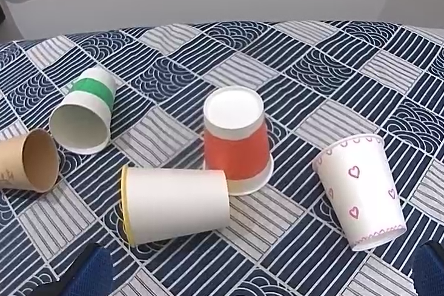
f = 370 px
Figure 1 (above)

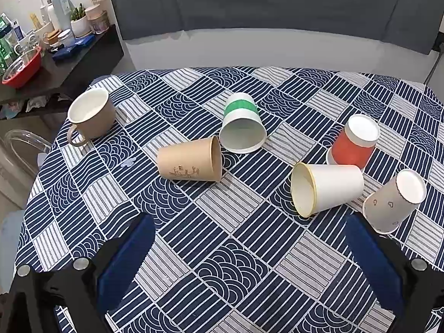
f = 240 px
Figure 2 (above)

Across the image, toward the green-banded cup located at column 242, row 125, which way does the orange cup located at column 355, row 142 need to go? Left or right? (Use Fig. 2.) left
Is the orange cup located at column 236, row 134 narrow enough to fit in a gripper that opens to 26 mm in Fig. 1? no
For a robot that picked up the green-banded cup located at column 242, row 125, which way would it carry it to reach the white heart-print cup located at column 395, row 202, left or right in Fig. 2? right
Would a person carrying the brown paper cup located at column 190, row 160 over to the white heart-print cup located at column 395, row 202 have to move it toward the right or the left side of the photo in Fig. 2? right
